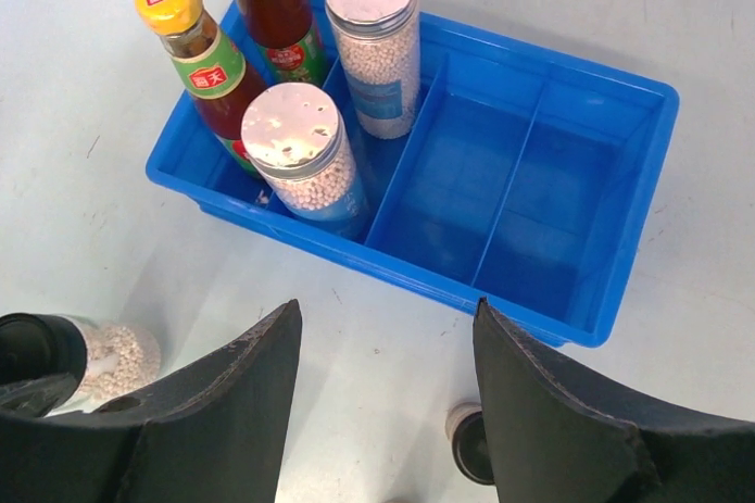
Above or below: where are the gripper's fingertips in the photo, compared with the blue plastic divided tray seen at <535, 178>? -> below
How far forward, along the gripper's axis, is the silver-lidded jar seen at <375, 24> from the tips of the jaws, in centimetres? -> 20.7 centimetres
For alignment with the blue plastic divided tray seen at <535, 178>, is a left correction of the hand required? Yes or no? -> no
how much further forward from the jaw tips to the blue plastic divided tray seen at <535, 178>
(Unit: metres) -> 0.231 metres
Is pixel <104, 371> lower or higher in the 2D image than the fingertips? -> lower
